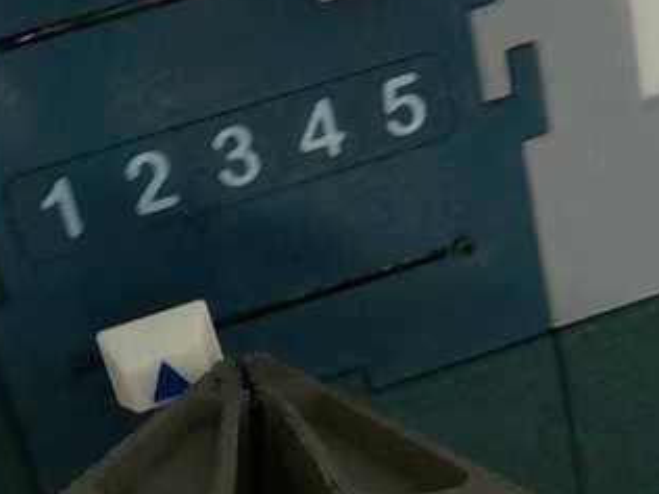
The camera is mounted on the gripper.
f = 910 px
Give a pixel on the bottom slider, and its distance along the optical axis in meters.
x=159, y=355, 0.143 meters
Work out how far the spot at x=461, y=157 is from the spot at x=595, y=467. Give it in meters.
0.069 meters
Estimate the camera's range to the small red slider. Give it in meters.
no small red slider in this image
Measure how far the spot at x=226, y=211 and the spot at x=42, y=447 are from each other. Give it in meters.
0.052 meters
